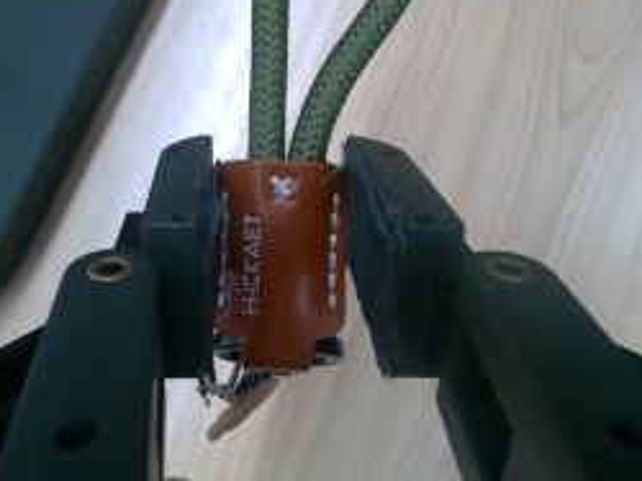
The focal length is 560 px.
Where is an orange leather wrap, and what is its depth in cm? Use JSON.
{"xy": [283, 225], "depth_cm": 9.1}
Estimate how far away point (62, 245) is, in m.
0.234
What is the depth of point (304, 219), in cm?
9.1
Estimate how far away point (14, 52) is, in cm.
25.2
